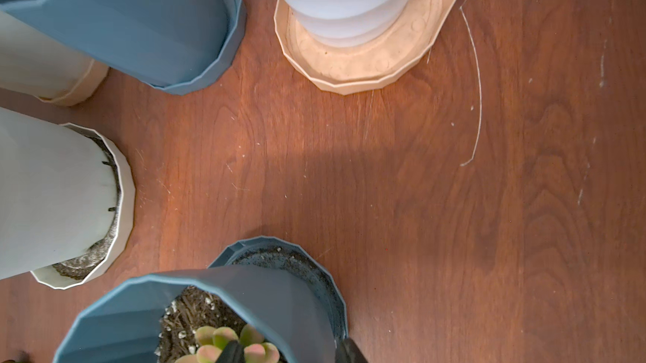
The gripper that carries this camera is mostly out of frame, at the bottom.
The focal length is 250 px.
[INFO] the white ribbed pot at <2, 54> z distance from camera: 21.8cm
[INFO] the beige saucer at <367, 66> left or right of hand: Right
[INFO] the white ribbed pot at <2, 54> lateral side relative to the gripper: Left
[INFO] up-down alignment to the beige saucer at <367, 66>, tool frame: Up by 9.6cm
[INFO] forward TCP travel left to the beige saucer at <367, 66>: 17.0cm
[INFO] Own-frame vertical end effector shift toward the white ribbed pot at <2, 54>: Up
